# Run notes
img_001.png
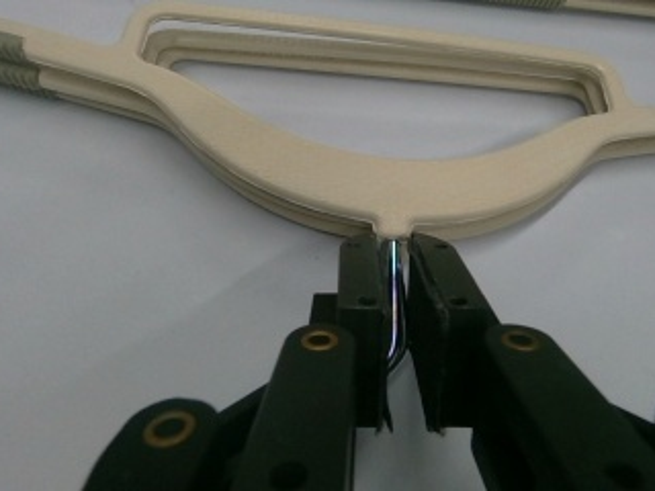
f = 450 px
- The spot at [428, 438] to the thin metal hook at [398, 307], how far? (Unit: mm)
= 33
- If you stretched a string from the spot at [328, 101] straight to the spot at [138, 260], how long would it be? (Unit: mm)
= 77
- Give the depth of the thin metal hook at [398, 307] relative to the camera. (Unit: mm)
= 87
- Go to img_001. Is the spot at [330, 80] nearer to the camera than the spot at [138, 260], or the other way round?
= spot at [138, 260]
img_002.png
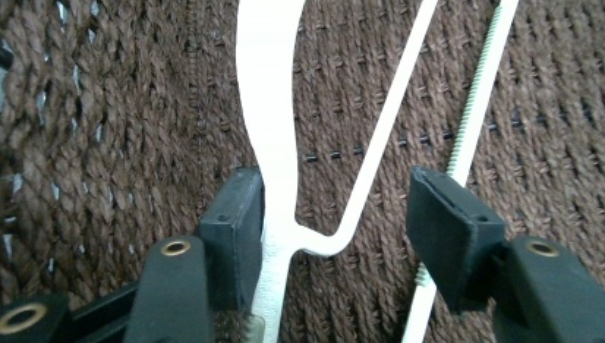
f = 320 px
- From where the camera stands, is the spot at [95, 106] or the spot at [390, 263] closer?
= spot at [95, 106]
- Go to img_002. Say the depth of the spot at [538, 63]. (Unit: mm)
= 172
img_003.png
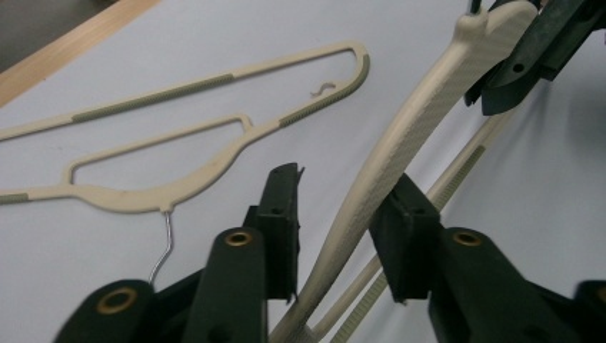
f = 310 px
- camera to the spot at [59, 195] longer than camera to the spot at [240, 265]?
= Yep.
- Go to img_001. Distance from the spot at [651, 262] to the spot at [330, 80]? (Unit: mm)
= 114
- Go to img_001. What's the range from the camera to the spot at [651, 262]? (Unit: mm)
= 123
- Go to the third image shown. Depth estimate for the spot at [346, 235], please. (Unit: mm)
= 77
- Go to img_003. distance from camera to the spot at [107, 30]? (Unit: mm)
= 398
